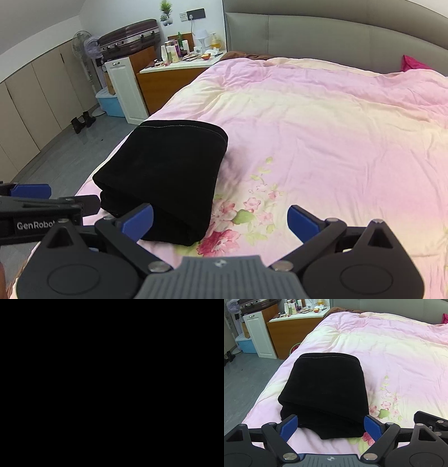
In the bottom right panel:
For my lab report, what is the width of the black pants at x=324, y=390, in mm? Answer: Somewhere near 234 mm.
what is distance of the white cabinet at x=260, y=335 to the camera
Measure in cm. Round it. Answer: 165 cm.
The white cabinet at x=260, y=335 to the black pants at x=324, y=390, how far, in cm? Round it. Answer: Looks like 176 cm.
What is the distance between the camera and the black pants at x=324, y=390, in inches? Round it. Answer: About 13 in from the camera.
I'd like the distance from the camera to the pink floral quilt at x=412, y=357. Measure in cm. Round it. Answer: 54 cm.
